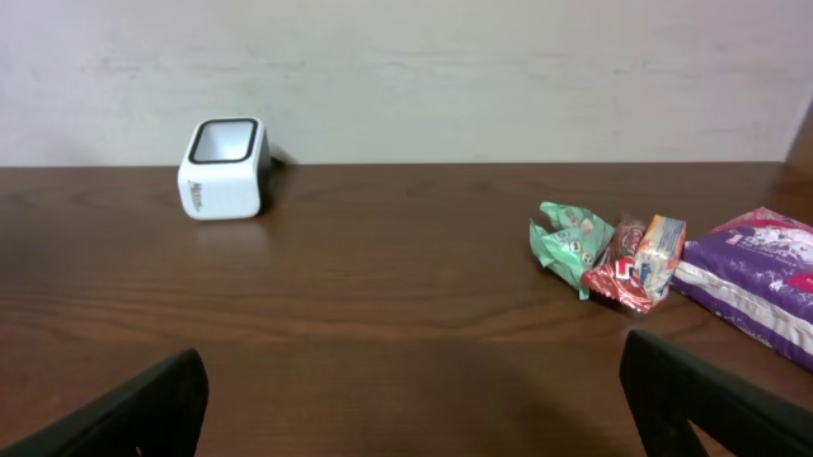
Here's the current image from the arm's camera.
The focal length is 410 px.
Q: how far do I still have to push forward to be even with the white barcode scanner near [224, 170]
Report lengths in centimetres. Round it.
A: around 36 cm
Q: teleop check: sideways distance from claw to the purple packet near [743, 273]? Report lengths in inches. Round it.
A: right by 10 in
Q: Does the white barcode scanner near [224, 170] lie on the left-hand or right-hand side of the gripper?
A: left
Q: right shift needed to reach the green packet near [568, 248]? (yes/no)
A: yes
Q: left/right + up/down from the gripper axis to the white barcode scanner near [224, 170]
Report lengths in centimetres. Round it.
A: left by 20 cm, then down by 6 cm
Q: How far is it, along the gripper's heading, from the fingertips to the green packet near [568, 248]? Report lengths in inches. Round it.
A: around 10 in
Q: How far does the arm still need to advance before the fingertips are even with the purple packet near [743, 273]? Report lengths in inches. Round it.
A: around 8 in
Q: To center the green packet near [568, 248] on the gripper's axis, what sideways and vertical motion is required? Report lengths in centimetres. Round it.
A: right by 14 cm, then down by 9 cm
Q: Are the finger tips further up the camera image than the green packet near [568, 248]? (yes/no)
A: no
